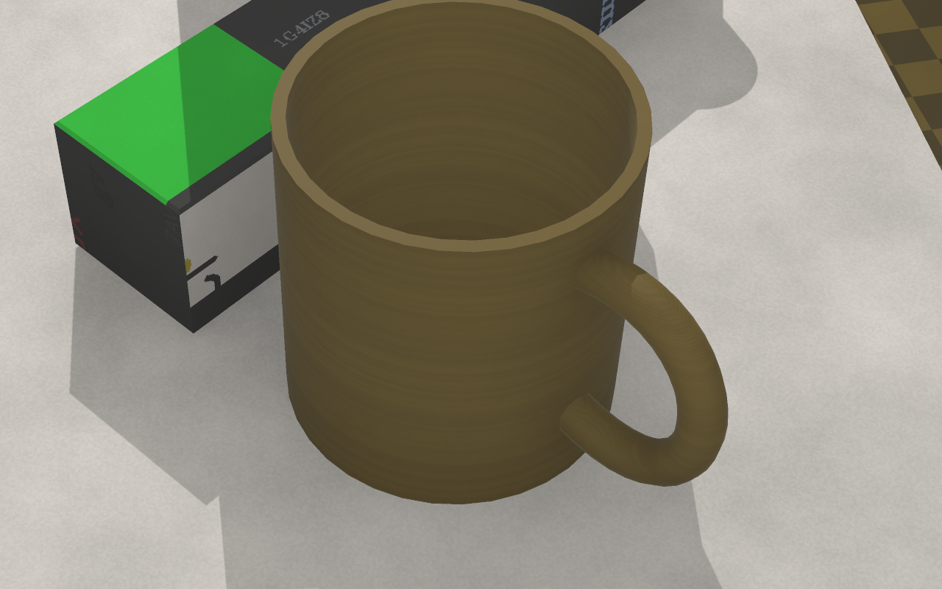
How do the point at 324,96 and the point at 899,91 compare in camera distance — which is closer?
the point at 324,96

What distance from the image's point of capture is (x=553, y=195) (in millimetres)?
421

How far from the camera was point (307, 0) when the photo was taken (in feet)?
1.475

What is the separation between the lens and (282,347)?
42.8 centimetres

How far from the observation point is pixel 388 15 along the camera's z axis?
1.271 feet

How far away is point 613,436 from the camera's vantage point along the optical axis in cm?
38.3

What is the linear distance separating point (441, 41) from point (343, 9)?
5.8 cm

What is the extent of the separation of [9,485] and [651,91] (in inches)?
7.95

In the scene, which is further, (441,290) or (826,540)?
(826,540)

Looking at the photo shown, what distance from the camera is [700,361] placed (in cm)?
34.6

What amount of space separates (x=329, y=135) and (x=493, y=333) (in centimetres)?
6.8

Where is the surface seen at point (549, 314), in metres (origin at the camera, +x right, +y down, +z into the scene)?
(0.015, 0.004, 0.360)

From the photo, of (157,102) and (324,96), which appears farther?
(157,102)

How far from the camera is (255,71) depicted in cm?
43.1

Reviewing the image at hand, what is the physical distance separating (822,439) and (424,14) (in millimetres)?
132

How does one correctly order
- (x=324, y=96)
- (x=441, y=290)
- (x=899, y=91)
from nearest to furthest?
(x=441, y=290) < (x=324, y=96) < (x=899, y=91)

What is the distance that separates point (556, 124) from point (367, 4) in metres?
0.071

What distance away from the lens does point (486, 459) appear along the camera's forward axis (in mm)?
389

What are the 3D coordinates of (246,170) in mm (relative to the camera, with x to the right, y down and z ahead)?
(-51, -28, 410)

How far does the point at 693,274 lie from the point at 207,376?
0.121 meters

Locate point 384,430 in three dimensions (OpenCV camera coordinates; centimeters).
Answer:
(-1.8, 2.9, 38.5)

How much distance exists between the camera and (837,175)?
47.4cm

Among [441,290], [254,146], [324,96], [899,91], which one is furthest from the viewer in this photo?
[899,91]
